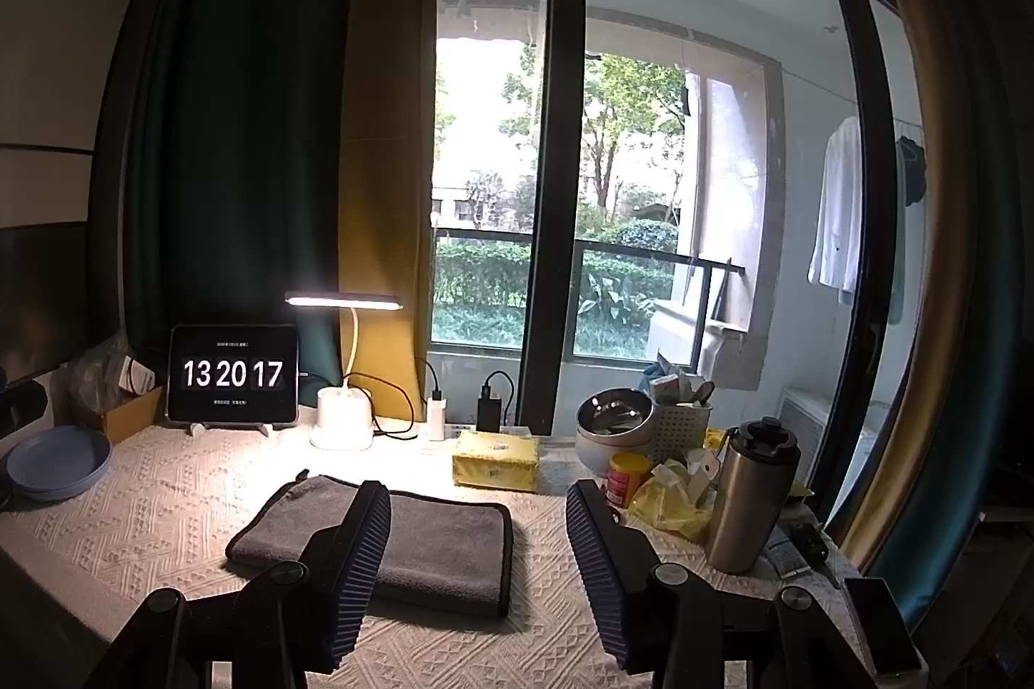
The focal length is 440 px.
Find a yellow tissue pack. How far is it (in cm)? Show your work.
Position in the image: (485, 459)
Endpoints: (452, 457), (537, 464)
Apparent size = √((537 - 452)² + (464 - 457)²) = 85 px
True size ≈ 11.7 cm
Distance = focal length × true size / apparent size = 440 × 11.7 / 85 = 60.6 cm
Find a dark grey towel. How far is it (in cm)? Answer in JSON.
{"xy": [446, 552], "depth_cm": 44.8}
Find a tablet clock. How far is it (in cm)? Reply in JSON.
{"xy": [231, 375], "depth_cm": 69.2}
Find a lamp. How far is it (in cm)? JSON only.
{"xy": [342, 426], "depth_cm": 71.2}
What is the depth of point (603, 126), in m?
1.989
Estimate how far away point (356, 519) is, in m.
0.103
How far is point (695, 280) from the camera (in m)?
2.276
